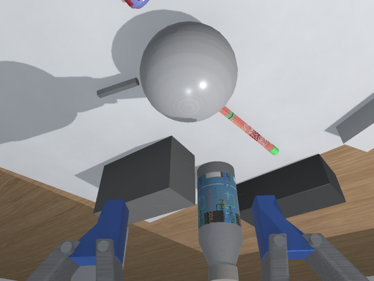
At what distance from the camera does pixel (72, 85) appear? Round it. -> Its depth is about 24 cm.
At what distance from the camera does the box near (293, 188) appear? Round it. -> Its depth is about 31 cm.
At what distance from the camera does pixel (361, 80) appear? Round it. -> Its depth is about 23 cm.
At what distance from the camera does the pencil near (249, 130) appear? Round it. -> Its depth is about 27 cm.
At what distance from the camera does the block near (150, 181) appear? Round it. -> Its depth is about 27 cm.
